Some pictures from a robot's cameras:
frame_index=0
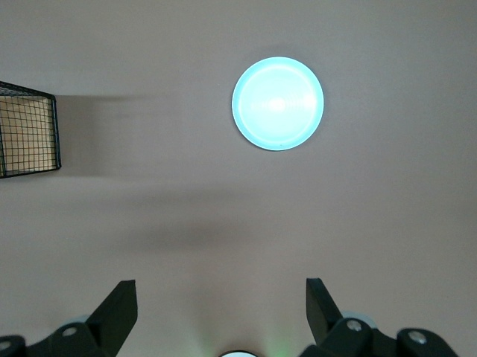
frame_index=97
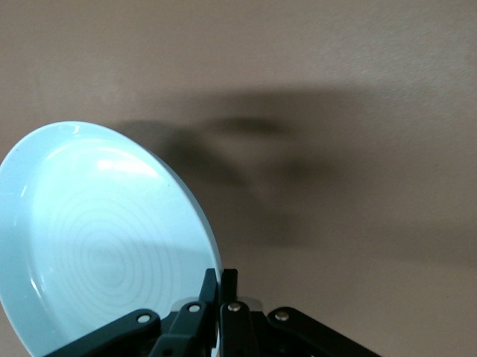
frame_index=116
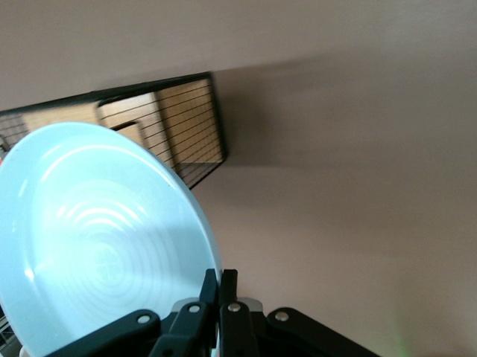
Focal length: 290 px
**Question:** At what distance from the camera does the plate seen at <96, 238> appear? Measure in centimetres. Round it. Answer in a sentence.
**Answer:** The plate seen at <96, 238> sits 19 cm from the camera.

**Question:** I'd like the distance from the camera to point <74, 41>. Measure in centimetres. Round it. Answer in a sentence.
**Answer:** In camera coordinates, point <74, 41> has a depth of 58 cm.

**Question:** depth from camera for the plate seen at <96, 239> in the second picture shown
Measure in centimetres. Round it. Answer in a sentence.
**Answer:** The estimated depth of the plate seen at <96, 239> in the second picture shown from the camera is 19 cm.

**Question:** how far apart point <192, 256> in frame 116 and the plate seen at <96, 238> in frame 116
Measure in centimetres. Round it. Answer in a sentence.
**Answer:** The plate seen at <96, 238> in frame 116 lies at a distance from point <192, 256> in frame 116 of about 7 cm.

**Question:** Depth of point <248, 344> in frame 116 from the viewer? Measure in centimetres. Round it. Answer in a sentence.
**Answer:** The range from the camera to point <248, 344> in frame 116 is 9 cm.

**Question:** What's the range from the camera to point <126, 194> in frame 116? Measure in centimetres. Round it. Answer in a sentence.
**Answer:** The distance from the camera to point <126, 194> in frame 116 is 18 cm.

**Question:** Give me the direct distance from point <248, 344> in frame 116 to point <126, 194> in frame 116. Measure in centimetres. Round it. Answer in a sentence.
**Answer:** The segment joining point <248, 344> in frame 116 and point <126, 194> in frame 116 has a length of 12 cm.

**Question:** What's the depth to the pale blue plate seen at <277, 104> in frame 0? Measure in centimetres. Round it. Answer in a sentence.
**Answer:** From where the picture was taken, the pale blue plate seen at <277, 104> in frame 0 is about 59 cm away.

